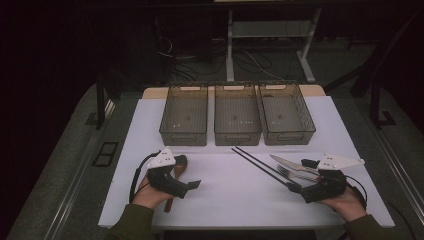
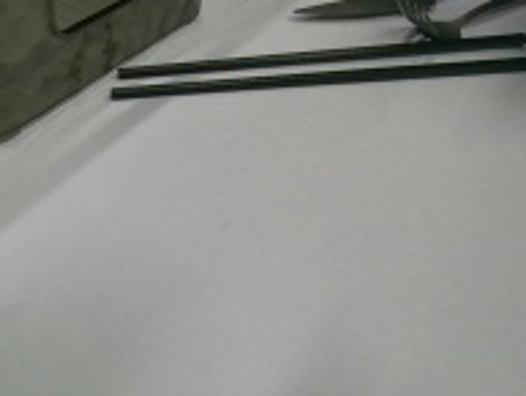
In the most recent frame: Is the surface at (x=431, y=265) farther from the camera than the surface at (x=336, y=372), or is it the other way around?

The surface at (x=431, y=265)

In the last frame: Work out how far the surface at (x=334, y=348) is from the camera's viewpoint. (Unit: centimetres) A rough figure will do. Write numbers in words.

Nineteen centimetres

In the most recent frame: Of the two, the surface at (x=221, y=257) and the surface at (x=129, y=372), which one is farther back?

The surface at (x=221, y=257)

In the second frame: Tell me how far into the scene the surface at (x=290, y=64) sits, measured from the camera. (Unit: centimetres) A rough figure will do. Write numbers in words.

Thirty-one centimetres

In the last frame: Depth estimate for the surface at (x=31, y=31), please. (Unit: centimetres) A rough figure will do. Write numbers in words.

Twenty-one centimetres

